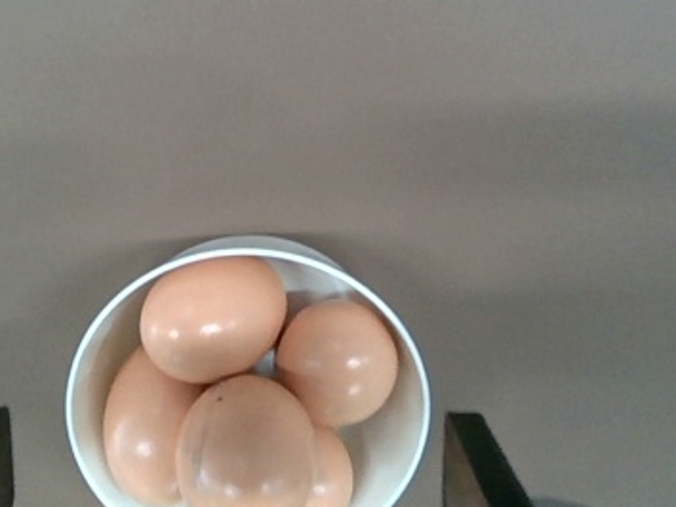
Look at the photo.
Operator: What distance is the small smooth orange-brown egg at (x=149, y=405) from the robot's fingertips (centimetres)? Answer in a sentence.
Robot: The gap from the gripper tips to the small smooth orange-brown egg at (x=149, y=405) is around 8.2 cm.
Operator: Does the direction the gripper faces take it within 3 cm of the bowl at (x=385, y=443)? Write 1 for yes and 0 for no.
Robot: 0
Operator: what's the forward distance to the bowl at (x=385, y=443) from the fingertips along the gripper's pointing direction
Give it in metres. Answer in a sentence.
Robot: For the fingertips to be even with the bowl at (x=385, y=443), the arm must advance 0.079 m.
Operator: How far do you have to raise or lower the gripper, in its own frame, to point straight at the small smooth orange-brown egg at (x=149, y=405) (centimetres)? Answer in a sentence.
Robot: The TCP, moving up or down in the gripper's frame to center on the small smooth orange-brown egg at (x=149, y=405), needs to go 2.7 cm down.
